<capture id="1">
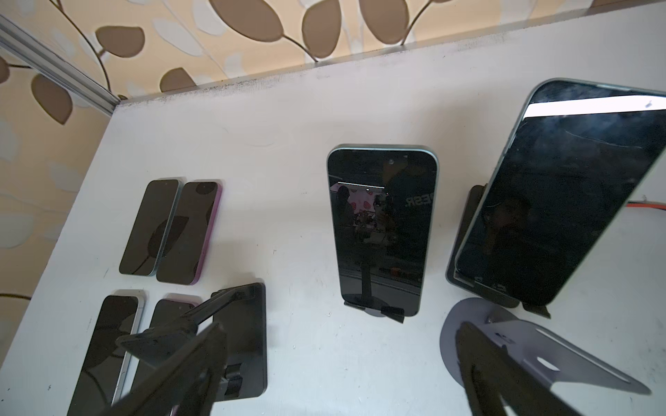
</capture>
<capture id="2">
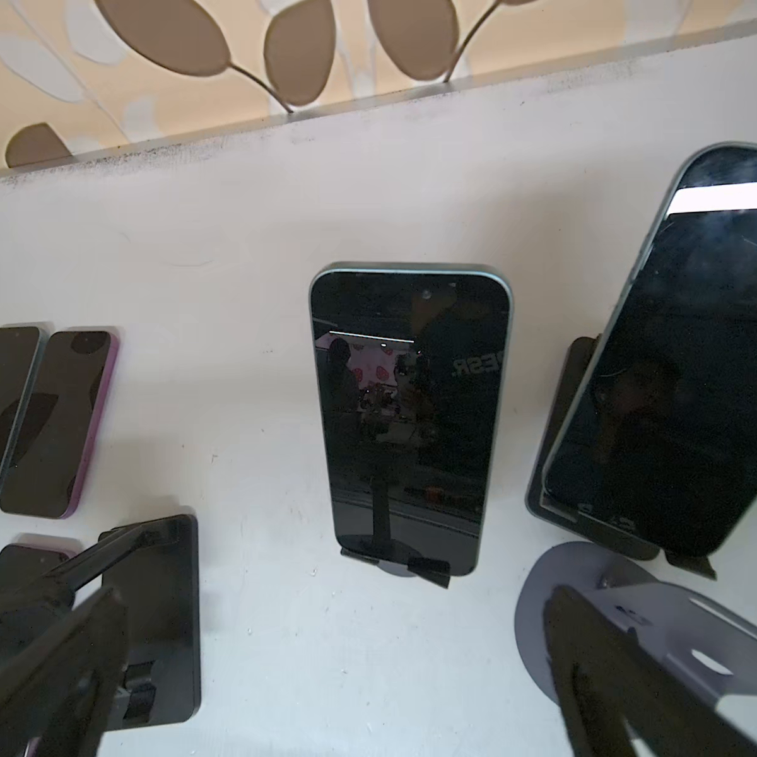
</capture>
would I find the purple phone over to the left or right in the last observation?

left

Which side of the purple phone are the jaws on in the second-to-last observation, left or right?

right

